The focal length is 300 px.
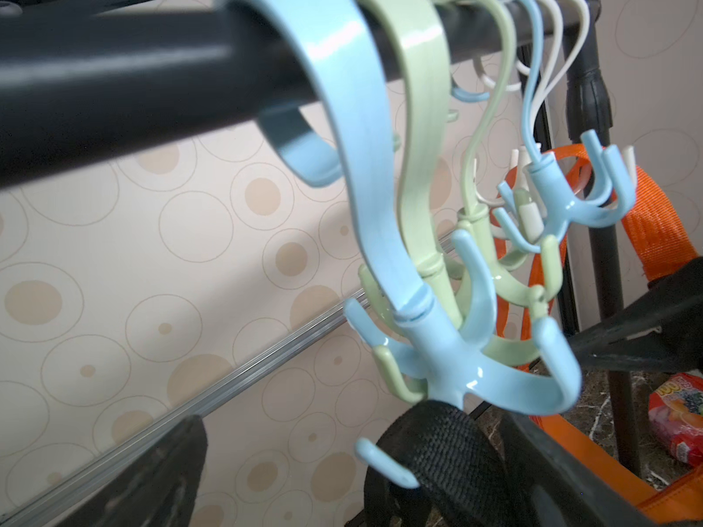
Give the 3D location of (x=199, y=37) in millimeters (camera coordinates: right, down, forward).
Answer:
(-28, -38, 54)

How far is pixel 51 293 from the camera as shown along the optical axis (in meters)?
0.40

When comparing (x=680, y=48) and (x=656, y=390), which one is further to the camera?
(x=656, y=390)

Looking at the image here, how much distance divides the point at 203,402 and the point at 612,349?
522 millimetres

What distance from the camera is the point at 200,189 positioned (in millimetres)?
448

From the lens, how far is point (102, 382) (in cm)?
43.6

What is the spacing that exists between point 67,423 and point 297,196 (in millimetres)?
460

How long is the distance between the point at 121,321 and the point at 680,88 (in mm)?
967

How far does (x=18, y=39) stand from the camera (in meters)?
0.04

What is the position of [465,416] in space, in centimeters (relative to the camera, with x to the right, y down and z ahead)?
(3.9, 4.9, 10.0)

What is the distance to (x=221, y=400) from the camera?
0.51 m

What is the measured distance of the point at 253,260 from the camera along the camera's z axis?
0.50m

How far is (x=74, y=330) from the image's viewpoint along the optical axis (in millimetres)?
412

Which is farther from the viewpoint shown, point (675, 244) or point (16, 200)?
point (16, 200)

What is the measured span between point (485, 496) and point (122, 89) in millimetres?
124

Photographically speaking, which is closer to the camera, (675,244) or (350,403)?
(675,244)

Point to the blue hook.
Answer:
(419, 328)

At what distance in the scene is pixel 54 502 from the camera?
0.42m
